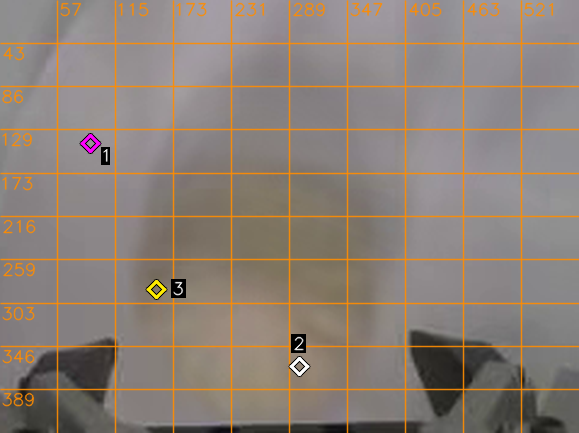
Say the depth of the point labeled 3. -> roughly 0.274 metres
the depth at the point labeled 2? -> roughly 0.277 metres
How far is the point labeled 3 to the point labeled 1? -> roughly 0.054 metres
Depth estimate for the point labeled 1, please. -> roughly 0.263 metres
